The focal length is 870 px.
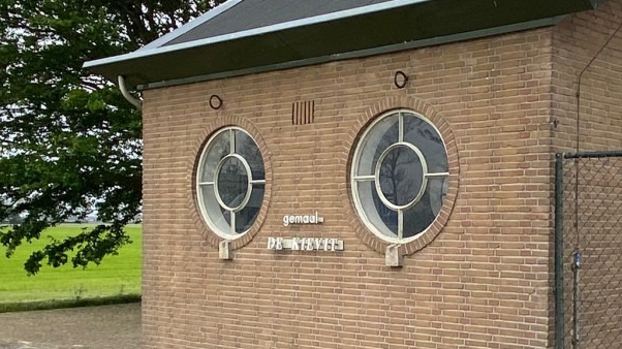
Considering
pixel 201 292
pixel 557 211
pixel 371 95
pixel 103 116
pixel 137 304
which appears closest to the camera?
pixel 557 211

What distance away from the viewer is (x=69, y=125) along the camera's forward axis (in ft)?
59.0

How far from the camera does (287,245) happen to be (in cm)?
843

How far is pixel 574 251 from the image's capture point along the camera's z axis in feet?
21.6

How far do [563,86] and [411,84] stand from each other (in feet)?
4.47

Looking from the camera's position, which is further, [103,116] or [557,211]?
[103,116]

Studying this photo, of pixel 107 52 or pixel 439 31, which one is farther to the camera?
pixel 107 52

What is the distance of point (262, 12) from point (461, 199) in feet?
14.0

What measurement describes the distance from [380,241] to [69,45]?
11.2 meters

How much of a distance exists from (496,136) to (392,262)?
57.2 inches

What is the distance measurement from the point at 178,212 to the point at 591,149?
4.76 metres

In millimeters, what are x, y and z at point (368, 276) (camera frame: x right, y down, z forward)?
(508, 902, 7647)

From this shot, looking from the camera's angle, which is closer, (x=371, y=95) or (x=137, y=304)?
(x=371, y=95)

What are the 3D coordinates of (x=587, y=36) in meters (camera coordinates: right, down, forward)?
(2.21, -1.11, 6.82)

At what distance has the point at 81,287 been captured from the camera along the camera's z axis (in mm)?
32490

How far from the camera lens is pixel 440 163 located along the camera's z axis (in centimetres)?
723

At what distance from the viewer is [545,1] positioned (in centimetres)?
620

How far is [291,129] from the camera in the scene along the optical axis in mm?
8464

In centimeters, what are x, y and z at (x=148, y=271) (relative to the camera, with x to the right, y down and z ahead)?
(-184, 111, 1012)

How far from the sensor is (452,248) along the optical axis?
698cm

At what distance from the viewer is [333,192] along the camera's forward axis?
7988 millimetres

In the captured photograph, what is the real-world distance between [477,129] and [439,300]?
1.44 metres

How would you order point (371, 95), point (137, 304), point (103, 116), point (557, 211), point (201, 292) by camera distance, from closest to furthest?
1. point (557, 211)
2. point (371, 95)
3. point (201, 292)
4. point (103, 116)
5. point (137, 304)
